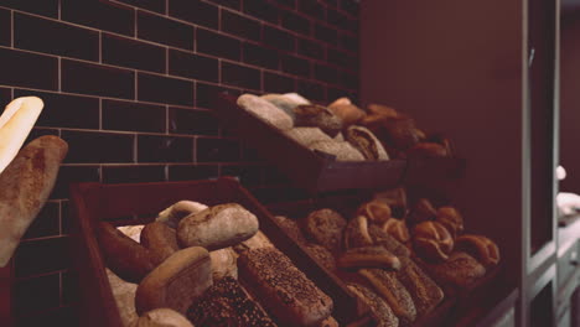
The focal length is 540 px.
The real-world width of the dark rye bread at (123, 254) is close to 0.08 m.
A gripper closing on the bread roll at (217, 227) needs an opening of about 0.10 m.
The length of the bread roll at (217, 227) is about 0.20 m.
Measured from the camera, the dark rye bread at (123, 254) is 1.22 m away.
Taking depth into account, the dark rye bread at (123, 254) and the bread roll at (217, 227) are 0.24 m apart.
